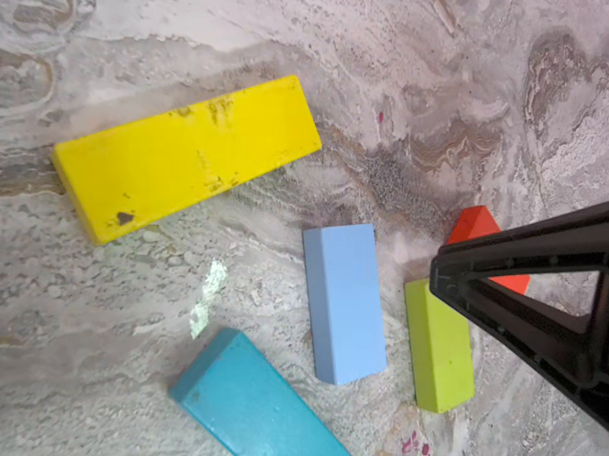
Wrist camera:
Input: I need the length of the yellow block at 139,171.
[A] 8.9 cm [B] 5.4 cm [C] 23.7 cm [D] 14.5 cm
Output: A
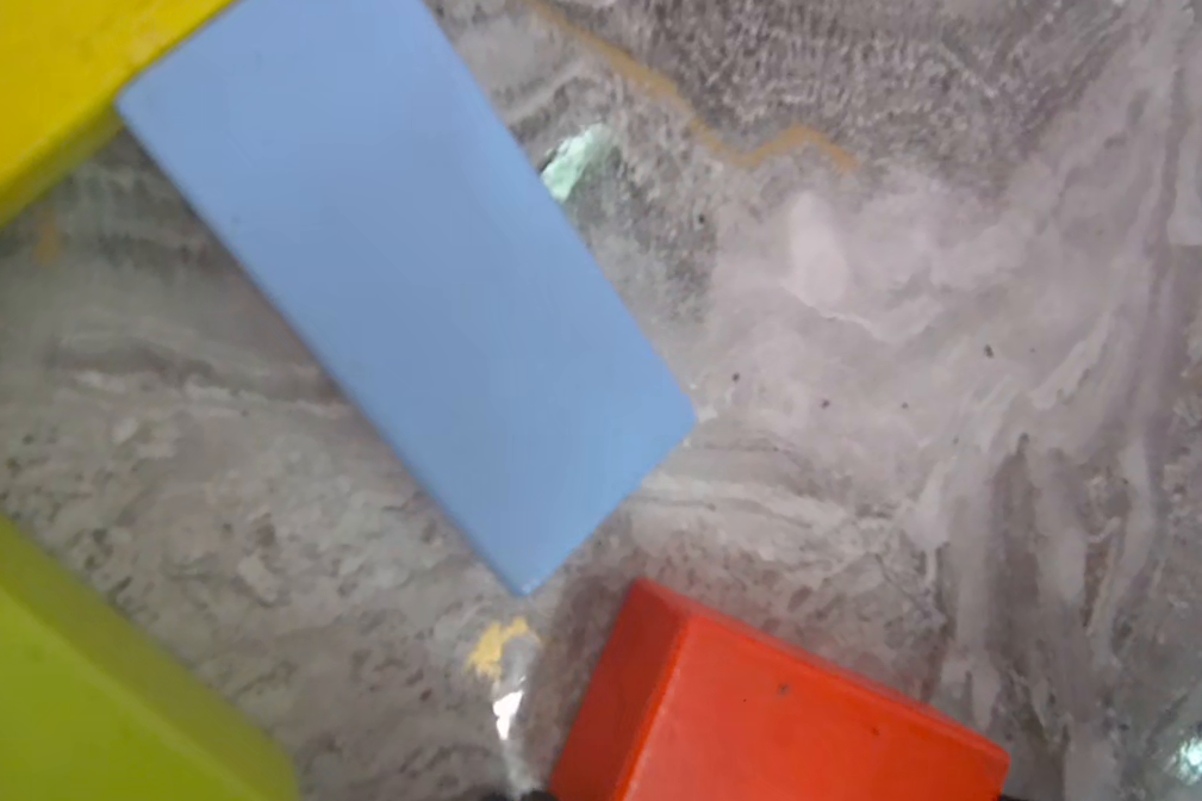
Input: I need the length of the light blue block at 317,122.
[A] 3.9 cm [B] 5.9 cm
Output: B
